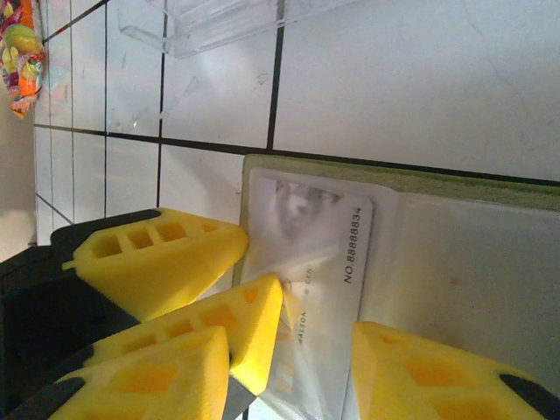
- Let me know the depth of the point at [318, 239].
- About 11.9cm.
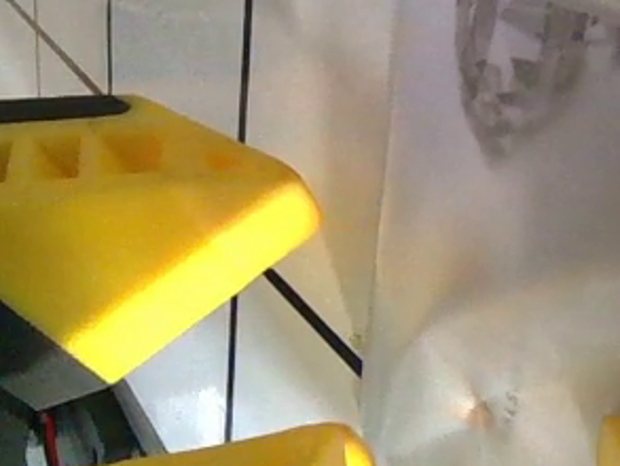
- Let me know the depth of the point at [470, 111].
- About 10.4cm.
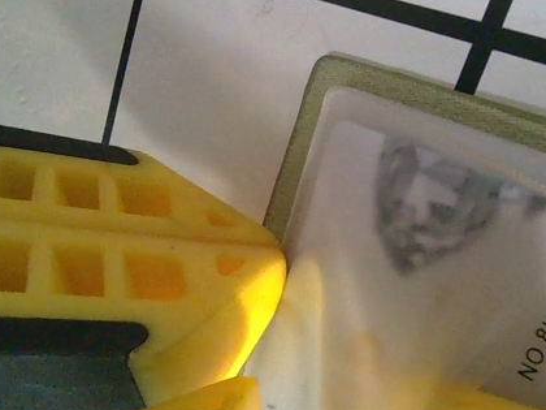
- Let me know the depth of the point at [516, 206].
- About 7.8cm.
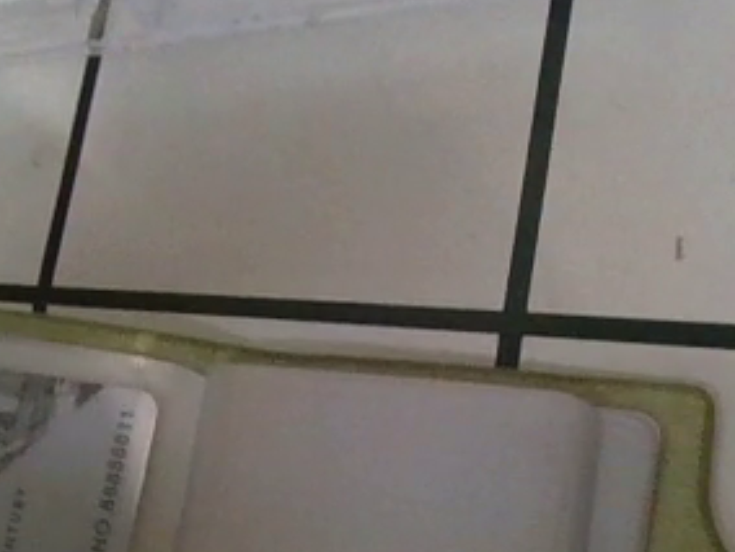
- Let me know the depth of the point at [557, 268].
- About 16.4cm.
